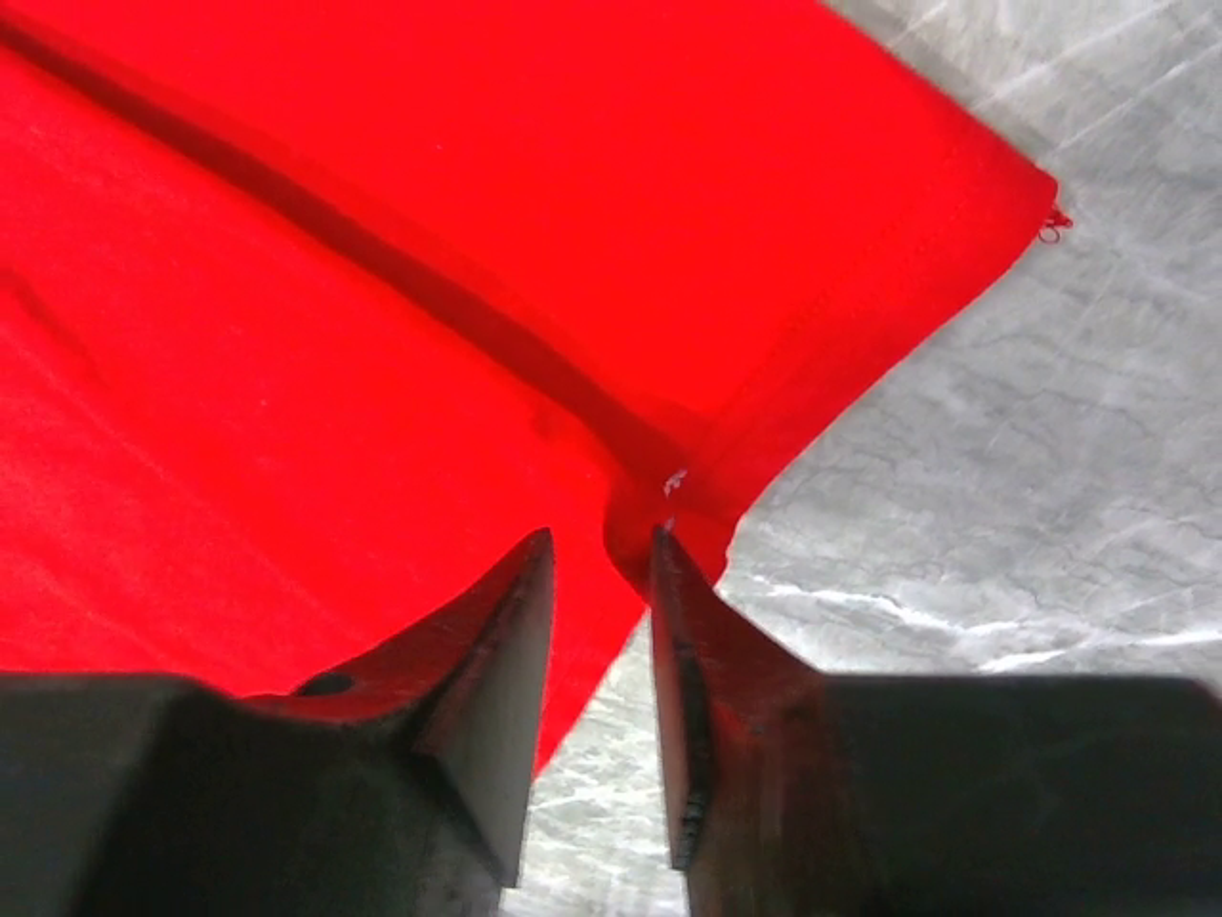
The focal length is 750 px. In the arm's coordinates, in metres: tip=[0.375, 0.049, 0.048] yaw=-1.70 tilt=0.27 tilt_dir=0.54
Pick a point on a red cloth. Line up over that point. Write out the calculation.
Red cloth: pixel (388, 287)
Where the gripper would land: (631, 439)
Error right in the image ≈ -0.056 m
Error up in the image ≈ 0.033 m
Image right, in the arm's axes = (cos(yaw), sin(yaw)) = (cos(-1.70), sin(-1.70)) = (-0.129, -0.992)
Image up, in the arm's axes = (-sin(yaw), cos(yaw)) = (0.992, -0.129)
Move = error right × image right + error up × image up = -0.056 × (-0.129, -0.992) + 0.033 × (0.992, -0.129) = (0.040, 0.051) m
Goal = tip + move = (0.375, 0.049) + (0.040, 0.051) = (0.415, 0.100) m
Distance to move = √(0.040² + 0.051²) = 0.065 m
Lined up already (within 0.02 m)? 0.065 ≥ 0.02, so no
